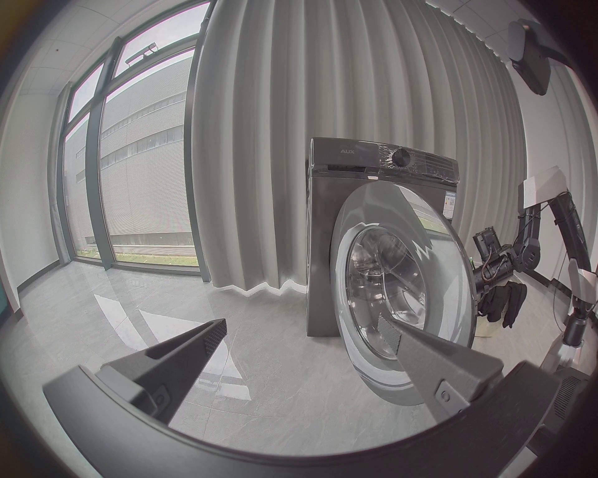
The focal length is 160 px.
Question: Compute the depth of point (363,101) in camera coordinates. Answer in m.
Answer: roughly 0.757 m

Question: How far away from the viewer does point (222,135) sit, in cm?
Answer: roughly 76.5 cm

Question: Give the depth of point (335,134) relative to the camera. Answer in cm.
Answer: roughly 81.0 cm

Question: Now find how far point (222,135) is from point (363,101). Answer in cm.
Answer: roughly 85.5 cm

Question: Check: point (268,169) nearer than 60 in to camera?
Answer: yes

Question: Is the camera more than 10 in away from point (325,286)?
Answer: yes

